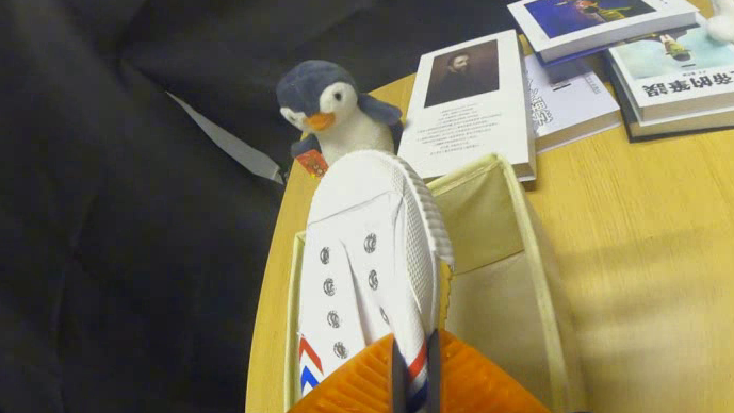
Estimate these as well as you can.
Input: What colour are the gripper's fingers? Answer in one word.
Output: Orange
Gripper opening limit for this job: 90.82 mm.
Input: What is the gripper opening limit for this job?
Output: 90.82 mm
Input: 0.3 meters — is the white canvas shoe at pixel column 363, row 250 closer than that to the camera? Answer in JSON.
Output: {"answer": true}
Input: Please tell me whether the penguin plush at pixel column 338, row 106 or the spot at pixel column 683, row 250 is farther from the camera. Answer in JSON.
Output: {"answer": "penguin plush"}
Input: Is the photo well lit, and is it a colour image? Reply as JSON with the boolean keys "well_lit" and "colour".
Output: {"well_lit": true, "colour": true}
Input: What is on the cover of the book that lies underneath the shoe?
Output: No book lies underneath the shoe; the shoe is over a fabric storage box.
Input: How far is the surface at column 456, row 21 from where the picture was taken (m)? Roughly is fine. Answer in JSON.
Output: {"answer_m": 0.61}
